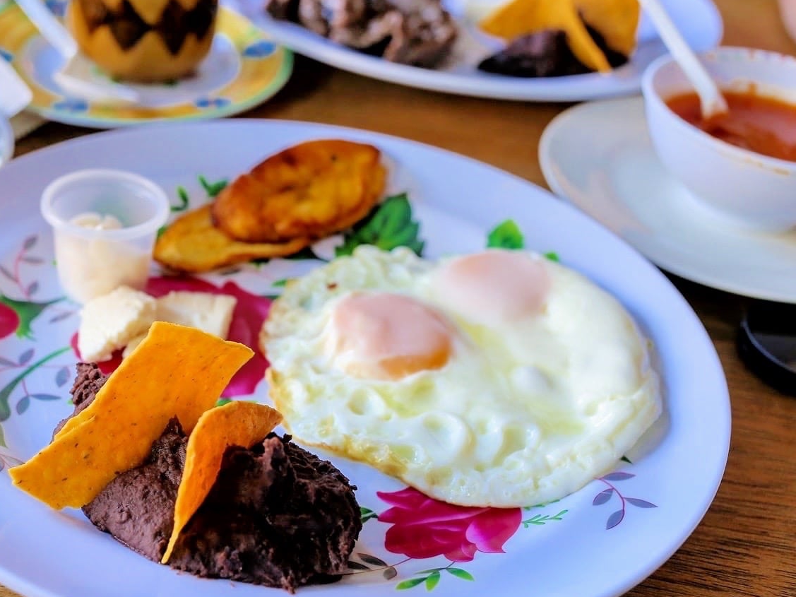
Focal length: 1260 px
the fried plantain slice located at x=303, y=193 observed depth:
49.3 centimeters.
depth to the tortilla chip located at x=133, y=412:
36.0 centimeters.
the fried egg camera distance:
42.0 centimeters.
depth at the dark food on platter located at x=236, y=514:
35.0 centimeters.
